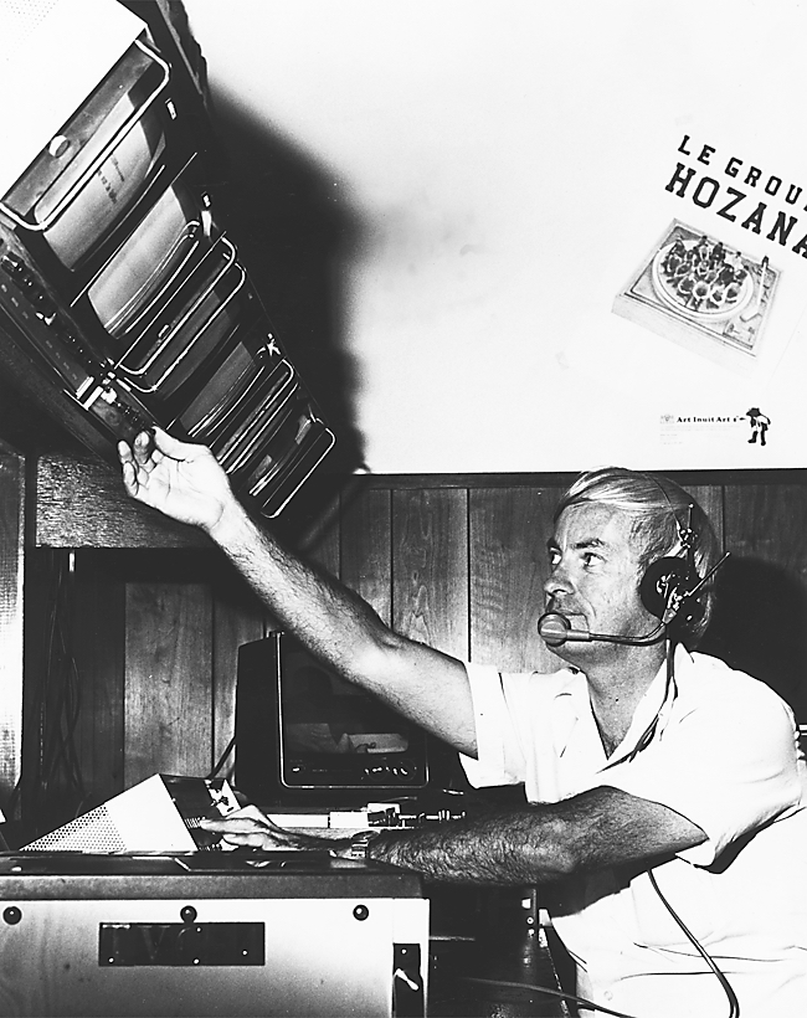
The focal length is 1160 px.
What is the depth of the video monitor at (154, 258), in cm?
131.2
